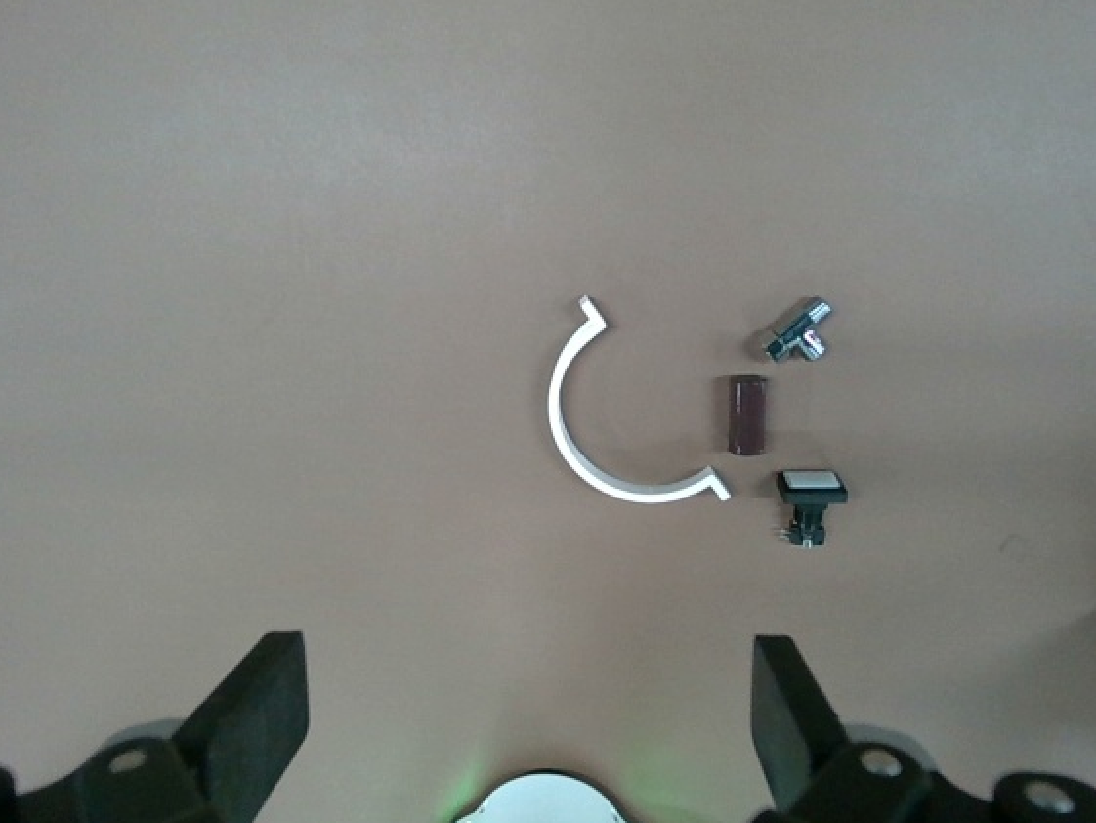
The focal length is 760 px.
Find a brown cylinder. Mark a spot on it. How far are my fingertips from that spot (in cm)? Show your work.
Where the fingertips would meet: at (529, 677), depth: about 16.4 cm
Brown cylinder: at (747, 423), depth: about 59.9 cm
Forward = object depth - fingertip depth = 59.9 - 16.4 = 43.5 cm
Right of the fingertips: about 14.5 cm
Down from the fingertips: about -3.7 cm
Distance = sqrt(forward^2 + right^2 + down^2) = sqrt(43.5^2 + 14.5^2 + (-3.7)^2) = 46.0 cm
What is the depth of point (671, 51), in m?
0.57
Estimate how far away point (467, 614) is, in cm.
67.7
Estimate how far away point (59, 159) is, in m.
0.61
